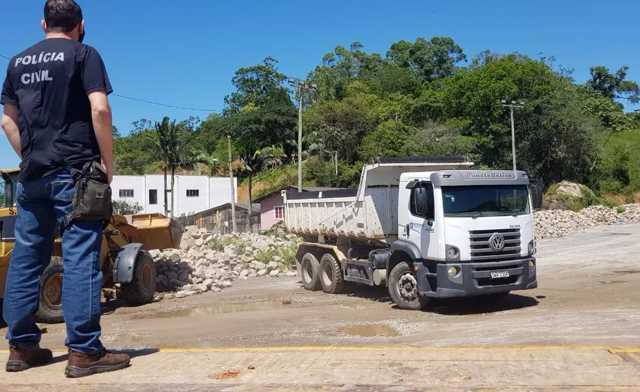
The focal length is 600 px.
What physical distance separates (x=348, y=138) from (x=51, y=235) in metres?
56.2

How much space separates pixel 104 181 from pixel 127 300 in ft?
33.5

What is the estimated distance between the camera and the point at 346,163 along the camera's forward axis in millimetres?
60253

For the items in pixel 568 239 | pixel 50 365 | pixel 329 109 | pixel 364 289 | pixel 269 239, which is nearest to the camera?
pixel 50 365

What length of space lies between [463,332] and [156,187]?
181ft

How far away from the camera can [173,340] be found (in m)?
8.99

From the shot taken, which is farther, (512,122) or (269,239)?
(512,122)

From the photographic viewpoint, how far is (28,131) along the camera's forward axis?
4221mm

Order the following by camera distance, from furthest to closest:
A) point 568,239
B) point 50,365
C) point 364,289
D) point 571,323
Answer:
point 568,239 → point 364,289 → point 571,323 → point 50,365

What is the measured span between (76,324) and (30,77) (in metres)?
1.74

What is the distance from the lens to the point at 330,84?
65779 millimetres

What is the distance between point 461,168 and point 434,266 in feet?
9.49

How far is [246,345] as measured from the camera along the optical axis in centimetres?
839

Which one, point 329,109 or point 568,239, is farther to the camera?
point 329,109

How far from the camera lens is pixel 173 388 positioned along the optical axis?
380 centimetres

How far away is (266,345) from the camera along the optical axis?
8.26m

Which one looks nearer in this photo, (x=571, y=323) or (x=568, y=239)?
(x=571, y=323)

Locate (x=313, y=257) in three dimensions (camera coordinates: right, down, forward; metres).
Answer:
(-0.16, 1.59, 15.55)

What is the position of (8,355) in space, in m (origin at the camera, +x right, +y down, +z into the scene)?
(-2.58, 1.32, 5.01)

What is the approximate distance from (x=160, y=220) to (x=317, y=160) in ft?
159

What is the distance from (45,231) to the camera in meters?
4.34

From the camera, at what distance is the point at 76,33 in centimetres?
440

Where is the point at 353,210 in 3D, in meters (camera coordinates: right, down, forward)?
(0.74, 0.32, 13.17)
